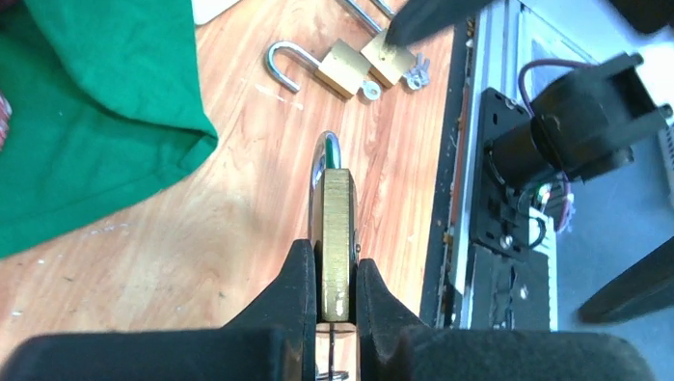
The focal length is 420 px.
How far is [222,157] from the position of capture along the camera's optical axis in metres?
0.307

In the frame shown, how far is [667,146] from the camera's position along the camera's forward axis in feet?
2.048

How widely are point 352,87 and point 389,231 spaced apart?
0.431 ft

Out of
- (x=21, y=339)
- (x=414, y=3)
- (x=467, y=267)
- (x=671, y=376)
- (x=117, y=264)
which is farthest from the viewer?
(x=671, y=376)

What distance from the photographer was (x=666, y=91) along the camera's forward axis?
0.310 meters

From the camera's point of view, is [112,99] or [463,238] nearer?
[112,99]

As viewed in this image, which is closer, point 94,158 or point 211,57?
point 94,158

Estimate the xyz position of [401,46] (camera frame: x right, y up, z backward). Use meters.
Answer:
(0.018, 0.040, -0.118)

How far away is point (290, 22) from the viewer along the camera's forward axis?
15.28 inches

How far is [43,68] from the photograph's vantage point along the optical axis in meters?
0.269

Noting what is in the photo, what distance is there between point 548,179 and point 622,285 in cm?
32.4

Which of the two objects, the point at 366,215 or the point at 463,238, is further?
the point at 463,238

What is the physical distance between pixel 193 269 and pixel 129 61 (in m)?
0.139

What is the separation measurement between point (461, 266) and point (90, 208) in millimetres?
295

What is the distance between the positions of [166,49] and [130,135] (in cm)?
6.6

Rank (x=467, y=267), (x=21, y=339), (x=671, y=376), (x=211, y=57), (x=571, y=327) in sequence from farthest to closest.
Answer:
1. (x=671, y=376)
2. (x=571, y=327)
3. (x=467, y=267)
4. (x=211, y=57)
5. (x=21, y=339)

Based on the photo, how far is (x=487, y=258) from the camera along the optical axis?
1.280 ft

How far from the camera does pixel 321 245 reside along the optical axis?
128 mm

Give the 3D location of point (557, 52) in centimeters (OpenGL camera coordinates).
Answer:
(32.4, 20.2, -61.0)

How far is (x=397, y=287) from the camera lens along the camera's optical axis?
1.095ft

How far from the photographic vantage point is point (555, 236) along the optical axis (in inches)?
17.65

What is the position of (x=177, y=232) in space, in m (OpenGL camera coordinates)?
(-0.104, -0.028, -0.273)

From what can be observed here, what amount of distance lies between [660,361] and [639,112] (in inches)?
12.46
